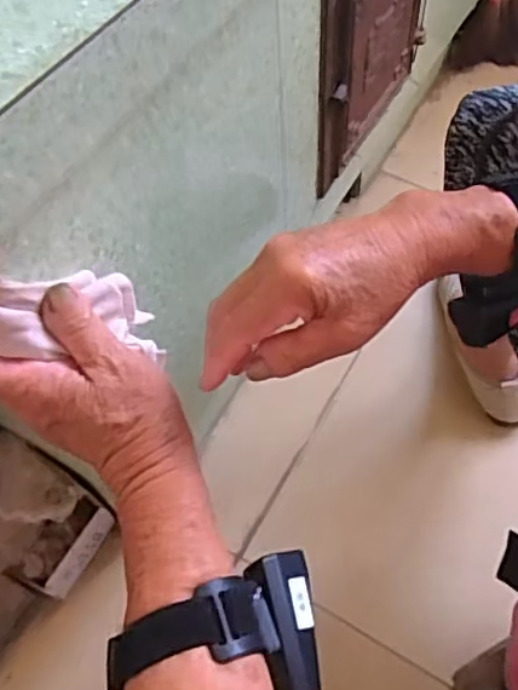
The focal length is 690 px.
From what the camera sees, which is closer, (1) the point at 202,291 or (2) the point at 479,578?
(1) the point at 202,291

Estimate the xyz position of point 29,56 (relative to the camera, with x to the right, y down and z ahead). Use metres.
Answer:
(-0.101, -0.130, 0.303)

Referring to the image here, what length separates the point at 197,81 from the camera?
437mm

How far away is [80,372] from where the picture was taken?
15.36 inches

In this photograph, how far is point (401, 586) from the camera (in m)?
0.782

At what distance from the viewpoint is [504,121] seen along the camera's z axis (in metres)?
0.468

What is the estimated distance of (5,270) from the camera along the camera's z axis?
367mm

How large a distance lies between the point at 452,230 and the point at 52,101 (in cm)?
21.7

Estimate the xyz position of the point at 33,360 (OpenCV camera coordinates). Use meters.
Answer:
(-0.116, 0.003, 0.391)

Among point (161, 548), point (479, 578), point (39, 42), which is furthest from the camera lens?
point (479, 578)

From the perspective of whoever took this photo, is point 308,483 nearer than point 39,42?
No

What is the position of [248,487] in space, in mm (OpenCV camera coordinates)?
(-5, 150, 842)

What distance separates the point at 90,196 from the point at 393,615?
57.6 centimetres

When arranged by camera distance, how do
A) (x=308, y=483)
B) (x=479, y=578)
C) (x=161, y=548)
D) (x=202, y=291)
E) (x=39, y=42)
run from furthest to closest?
(x=308, y=483) > (x=479, y=578) > (x=202, y=291) > (x=161, y=548) > (x=39, y=42)

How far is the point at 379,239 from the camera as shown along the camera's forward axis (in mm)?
374

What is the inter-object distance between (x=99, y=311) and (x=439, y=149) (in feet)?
2.640

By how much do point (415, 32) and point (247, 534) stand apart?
60.6 cm

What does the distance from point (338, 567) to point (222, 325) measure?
0.489 meters

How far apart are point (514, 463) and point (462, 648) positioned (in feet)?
0.663

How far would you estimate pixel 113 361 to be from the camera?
39.0 cm

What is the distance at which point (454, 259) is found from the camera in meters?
0.380

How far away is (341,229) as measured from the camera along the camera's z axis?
14.93 inches

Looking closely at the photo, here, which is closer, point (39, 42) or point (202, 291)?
point (39, 42)
